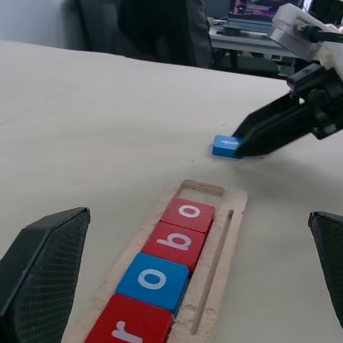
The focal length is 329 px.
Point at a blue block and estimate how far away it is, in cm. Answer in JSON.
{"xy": [227, 147], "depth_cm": 30.6}
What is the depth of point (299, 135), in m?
0.289
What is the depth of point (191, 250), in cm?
18.6
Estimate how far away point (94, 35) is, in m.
1.178
